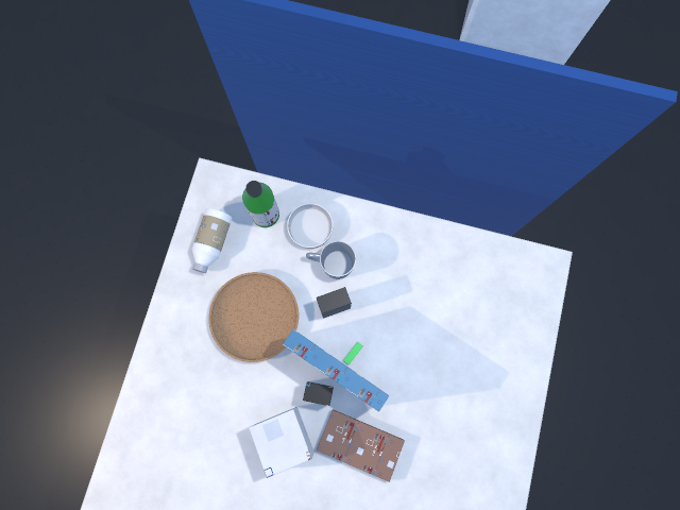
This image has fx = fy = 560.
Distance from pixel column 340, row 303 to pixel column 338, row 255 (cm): 14.6 centimetres
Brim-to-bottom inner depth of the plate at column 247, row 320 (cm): 2.0 centimetres
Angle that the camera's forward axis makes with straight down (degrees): 12 deg
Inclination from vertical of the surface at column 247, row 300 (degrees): 90 deg
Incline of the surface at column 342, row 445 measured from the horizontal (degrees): 0 deg
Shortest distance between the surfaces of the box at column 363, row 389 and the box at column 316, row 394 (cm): 1.2 centimetres
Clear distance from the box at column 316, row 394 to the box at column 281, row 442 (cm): 2.2 centimetres
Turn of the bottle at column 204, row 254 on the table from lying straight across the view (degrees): 74 deg
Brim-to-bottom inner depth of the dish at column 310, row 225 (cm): 2.2 centimetres
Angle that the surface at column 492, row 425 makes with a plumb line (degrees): 90 deg
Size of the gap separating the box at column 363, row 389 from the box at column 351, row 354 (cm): 0.7 centimetres
